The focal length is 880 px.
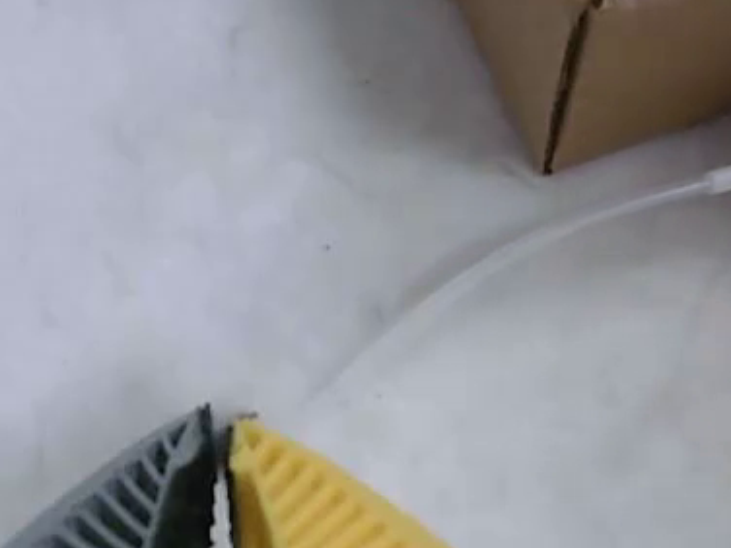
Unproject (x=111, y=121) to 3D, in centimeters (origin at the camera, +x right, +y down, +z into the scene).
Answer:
(-5.7, -3.5, 19.5)

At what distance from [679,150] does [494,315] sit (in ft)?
0.163

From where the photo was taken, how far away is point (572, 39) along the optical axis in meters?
0.136

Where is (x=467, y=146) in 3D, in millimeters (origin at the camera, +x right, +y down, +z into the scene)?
(21, -26, 182)

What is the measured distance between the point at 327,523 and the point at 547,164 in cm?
9.3

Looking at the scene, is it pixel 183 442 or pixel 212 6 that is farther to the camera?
pixel 212 6

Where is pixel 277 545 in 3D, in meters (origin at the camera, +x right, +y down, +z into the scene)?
(-0.011, 0.033, 0.104)

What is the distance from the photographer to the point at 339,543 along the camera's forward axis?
10.4 centimetres

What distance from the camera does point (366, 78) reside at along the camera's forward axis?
191 millimetres

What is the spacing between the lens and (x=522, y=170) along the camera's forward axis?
0.589 feet

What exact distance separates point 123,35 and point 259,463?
124 mm

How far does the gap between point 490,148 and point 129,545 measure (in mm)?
111

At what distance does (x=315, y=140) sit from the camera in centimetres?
18.7

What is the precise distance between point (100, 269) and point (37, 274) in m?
0.014

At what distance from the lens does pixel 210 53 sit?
19.8cm

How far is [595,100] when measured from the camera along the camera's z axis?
15.3cm

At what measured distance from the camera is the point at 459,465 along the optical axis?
0.513ft

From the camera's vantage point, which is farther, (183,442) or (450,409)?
(450,409)

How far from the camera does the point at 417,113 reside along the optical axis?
0.187 m

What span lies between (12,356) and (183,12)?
8.8 cm
